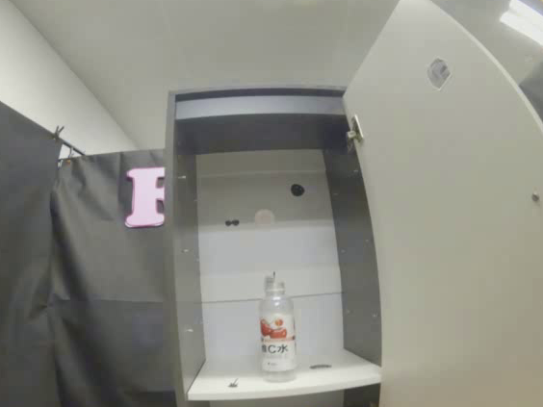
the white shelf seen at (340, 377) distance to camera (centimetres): 48.1
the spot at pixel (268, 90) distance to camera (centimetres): 68.5
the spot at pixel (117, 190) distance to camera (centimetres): 138.8
